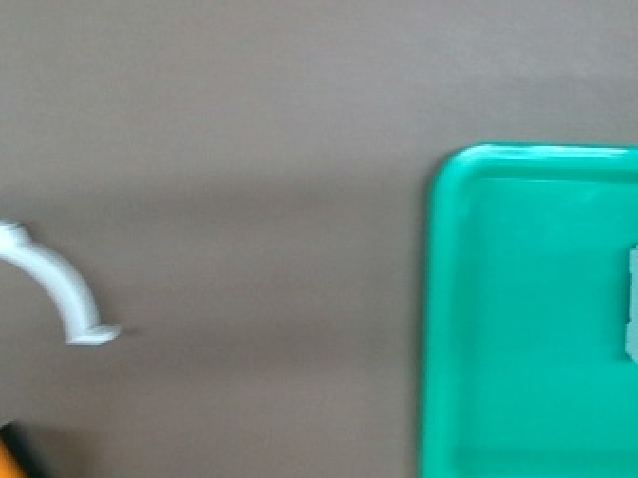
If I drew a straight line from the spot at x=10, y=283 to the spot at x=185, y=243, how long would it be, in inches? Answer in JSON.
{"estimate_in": 4.8}
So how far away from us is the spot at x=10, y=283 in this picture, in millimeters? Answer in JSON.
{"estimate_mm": 517}
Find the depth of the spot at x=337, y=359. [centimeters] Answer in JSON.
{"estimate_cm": 50.7}
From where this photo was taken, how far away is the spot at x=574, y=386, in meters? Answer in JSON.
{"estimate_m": 0.495}
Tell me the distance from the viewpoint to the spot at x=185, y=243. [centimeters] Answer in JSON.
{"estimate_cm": 50.3}
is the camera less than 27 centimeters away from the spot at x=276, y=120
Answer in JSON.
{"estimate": false}
